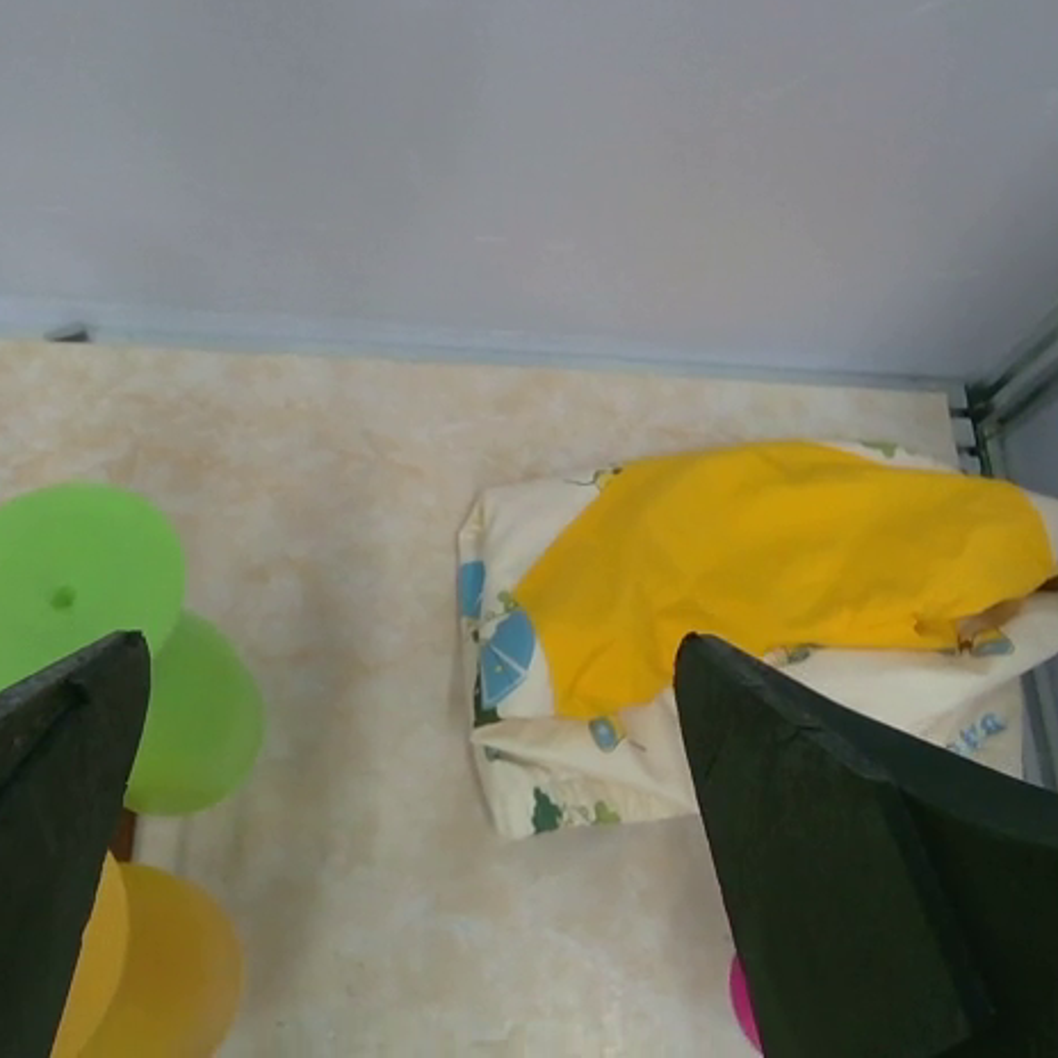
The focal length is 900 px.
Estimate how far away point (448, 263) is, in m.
0.551
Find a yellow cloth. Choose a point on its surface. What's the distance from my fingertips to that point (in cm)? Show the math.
Where the fingertips would meet: at (412, 639), depth ≈ 14.9 cm
Yellow cloth: at (767, 546), depth ≈ 49.4 cm
Forward = object depth - fingertip depth = 49.4 - 14.9 = 34.5 cm
Right of the fingertips ≈ 18.8 cm
Down from the fingertips ≈ -0.5 cm
Distance = √(forward² + right² + down²) = √(34.5² + 18.8² + (-0.5)²) = 39.3 cm
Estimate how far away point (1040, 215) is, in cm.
48.0
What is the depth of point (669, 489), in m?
0.511
